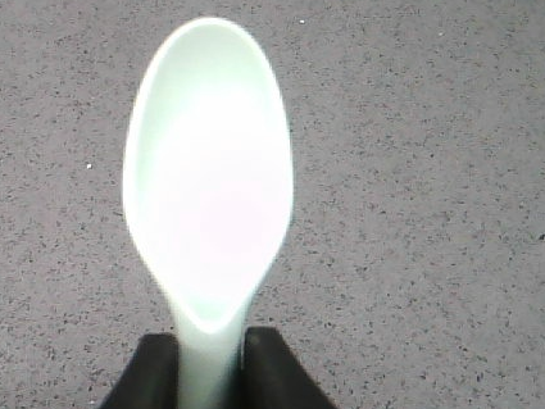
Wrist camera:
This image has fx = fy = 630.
1. Identify whichever of point (23, 378) and point (226, 212) lies farther from the camera.
point (23, 378)
2. From point (23, 378), how far is point (352, 207), in millimetres?
233 millimeters
3. Measure how far point (414, 172) and point (514, 119) are from each other. [millimetres]
99 millimeters
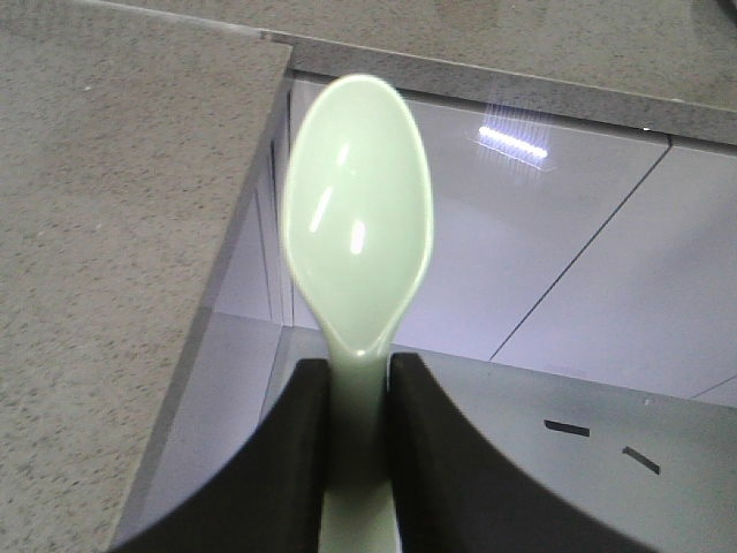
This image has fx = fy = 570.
4. Identify whichever of point (701, 24) and point (233, 187) lies farther from the camera.
point (701, 24)
5. From point (54, 24), how far is point (401, 191), in millimetres?
516 millimeters
6. Measure how far point (521, 256) and point (33, 309) are from each other. [millimetres]
610 millimeters
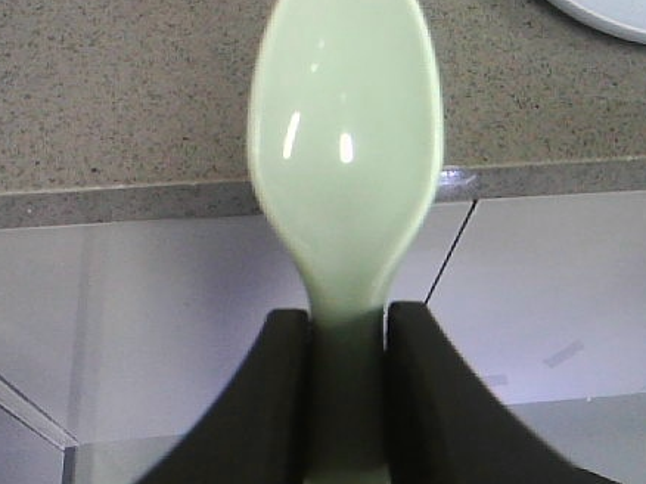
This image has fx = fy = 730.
7. Identify whichever of point (291, 109) and point (477, 279) lies farther from the camera.
point (477, 279)
8. From point (528, 438), how far is point (583, 379), in millimetres?
969 millimeters
9. Measure how far point (609, 346) and point (477, 279) are from each other. [millimetres]
313 millimeters
